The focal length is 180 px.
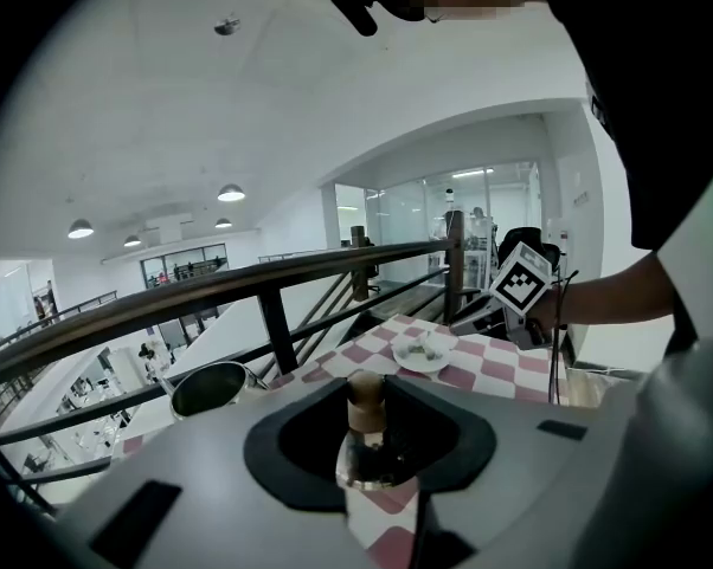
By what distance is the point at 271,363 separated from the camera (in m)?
1.831

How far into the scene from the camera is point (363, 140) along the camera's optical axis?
182.6cm

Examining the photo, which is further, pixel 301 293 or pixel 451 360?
pixel 301 293

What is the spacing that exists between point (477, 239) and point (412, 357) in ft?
11.652

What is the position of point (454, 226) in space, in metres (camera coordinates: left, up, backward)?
(-0.894, 0.538, -1.476)

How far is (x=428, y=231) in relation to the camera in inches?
146.00

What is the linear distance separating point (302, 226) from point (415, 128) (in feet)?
9.677

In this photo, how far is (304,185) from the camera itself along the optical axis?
2911 millimetres

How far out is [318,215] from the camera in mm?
3292

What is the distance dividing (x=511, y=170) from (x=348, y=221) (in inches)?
138.28

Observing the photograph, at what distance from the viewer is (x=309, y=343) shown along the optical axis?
7.229 ft

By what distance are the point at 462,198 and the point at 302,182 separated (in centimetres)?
305.6

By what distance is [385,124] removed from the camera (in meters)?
1.565

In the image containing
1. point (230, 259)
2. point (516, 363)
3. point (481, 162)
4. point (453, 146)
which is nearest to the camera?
point (516, 363)

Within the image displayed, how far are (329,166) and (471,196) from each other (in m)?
2.645

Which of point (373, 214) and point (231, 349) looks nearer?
point (231, 349)

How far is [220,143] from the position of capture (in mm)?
2305

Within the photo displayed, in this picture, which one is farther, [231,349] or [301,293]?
[301,293]

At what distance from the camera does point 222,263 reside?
206.43 inches

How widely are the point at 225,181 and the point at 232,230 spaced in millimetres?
2096

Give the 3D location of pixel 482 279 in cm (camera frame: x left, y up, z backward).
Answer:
(-250.4, 10.0, -310.7)

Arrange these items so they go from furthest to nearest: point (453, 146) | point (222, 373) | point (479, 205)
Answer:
point (479, 205), point (453, 146), point (222, 373)

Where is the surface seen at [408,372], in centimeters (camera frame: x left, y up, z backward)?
(-12.5, -21.5, -40.0)
